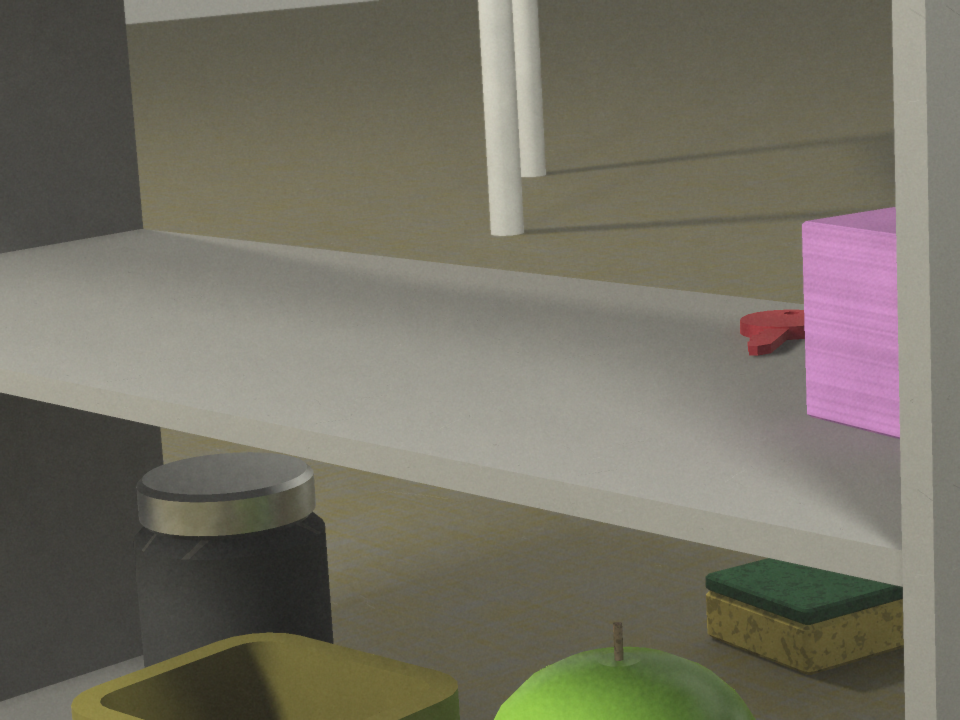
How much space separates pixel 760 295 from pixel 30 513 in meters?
0.835

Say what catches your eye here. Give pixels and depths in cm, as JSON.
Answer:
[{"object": "key", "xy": [771, 329], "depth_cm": 59.1}]

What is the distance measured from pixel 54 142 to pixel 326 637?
8.41 inches

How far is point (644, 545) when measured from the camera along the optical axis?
3.317 feet

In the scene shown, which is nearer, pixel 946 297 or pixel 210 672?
pixel 946 297

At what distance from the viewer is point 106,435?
858 mm

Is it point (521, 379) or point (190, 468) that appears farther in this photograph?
point (190, 468)

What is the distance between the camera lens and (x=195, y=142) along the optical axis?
9.166 feet

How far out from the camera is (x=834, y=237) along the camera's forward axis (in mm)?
490

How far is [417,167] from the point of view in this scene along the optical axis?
7.939ft

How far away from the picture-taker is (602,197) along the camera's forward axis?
2.115 m

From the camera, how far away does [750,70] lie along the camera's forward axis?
132.12 inches

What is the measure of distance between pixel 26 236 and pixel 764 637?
308mm

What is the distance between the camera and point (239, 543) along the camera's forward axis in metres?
0.723

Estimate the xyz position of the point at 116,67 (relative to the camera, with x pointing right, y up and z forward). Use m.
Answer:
(-0.133, 0.107, 0.843)

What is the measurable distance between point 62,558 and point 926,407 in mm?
514

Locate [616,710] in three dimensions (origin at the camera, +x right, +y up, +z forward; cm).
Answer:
(3.6, -9.1, 59.9)

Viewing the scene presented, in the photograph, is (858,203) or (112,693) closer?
(112,693)
